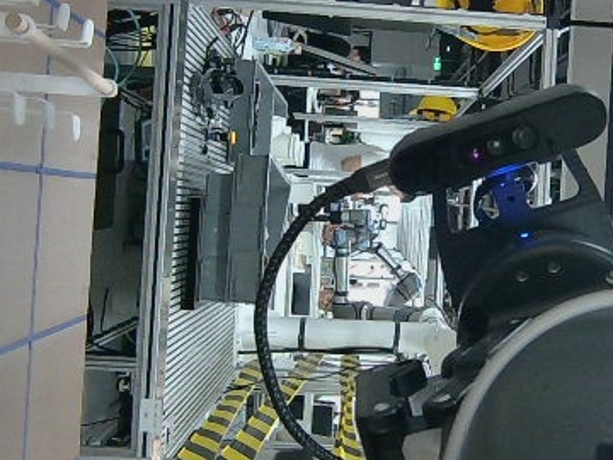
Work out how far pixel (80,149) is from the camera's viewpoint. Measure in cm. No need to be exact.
The camera is 130 cm from pixel (80,149).

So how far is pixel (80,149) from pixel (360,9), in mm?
Roughly 852 mm in a straight line.

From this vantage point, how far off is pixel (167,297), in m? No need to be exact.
Around 1.96 m.

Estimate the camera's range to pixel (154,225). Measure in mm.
It's roughly 1935 mm from the lens.

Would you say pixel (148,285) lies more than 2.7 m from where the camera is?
no

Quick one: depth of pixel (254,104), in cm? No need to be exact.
Maybe 250 cm.

